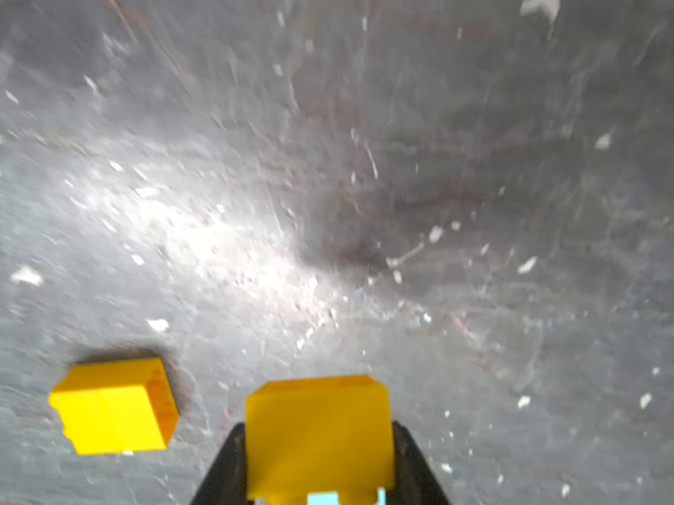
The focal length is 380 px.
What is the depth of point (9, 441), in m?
0.178
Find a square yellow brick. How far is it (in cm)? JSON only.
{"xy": [114, 402], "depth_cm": 15.0}
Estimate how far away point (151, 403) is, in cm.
15.1
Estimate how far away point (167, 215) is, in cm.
13.7
